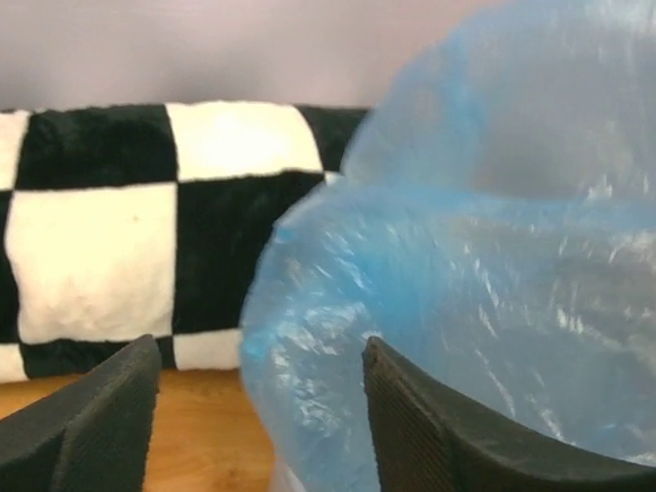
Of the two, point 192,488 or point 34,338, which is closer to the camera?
point 34,338

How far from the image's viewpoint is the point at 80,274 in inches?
18.71

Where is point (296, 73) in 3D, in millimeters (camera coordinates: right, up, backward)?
(-44, 226, -758)

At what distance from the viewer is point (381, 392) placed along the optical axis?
0.125 meters

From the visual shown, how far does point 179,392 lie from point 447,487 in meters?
0.561

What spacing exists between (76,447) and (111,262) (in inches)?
16.95

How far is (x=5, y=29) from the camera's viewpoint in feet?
2.011

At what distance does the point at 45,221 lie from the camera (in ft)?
1.568

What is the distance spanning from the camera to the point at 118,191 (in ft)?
1.671

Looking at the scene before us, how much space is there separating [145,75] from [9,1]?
16.9cm

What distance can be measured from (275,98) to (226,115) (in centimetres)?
18.6

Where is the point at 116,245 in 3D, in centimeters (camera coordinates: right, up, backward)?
(-18.9, 0.1, -48.7)

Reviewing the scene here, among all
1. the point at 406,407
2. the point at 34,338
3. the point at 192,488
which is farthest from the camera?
the point at 192,488

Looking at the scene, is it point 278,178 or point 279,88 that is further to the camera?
point 279,88

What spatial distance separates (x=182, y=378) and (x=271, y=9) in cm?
44.3

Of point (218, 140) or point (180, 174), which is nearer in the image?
point (180, 174)

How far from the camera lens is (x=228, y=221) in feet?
1.721

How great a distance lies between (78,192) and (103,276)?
8.4 centimetres

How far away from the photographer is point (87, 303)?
0.482 metres

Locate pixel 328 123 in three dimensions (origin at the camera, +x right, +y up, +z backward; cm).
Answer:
(-0.2, 13.6, -64.6)

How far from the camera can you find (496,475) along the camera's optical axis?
0.218ft

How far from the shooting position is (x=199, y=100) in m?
0.752

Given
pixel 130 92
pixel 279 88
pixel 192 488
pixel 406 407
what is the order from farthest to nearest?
pixel 279 88
pixel 130 92
pixel 192 488
pixel 406 407
